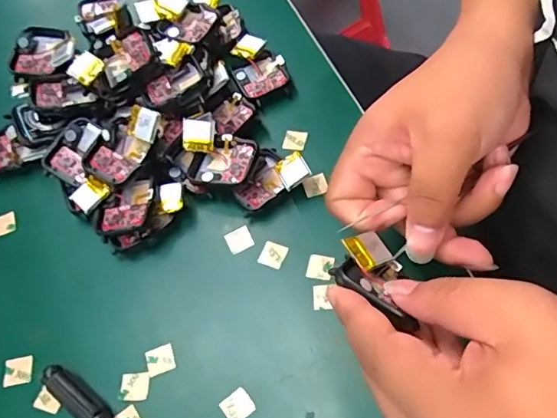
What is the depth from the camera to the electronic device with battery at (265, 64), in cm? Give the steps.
Edges: (255, 36), (255, 101)
Real size parallel to the image plane ~ 4.8 cm
Apparent size = 101 - 36 = 65 px
Focal length ~ 510 px
Distance = focal length * real size / apparent size = 510 * 4.8 / 65 = 37.7 cm
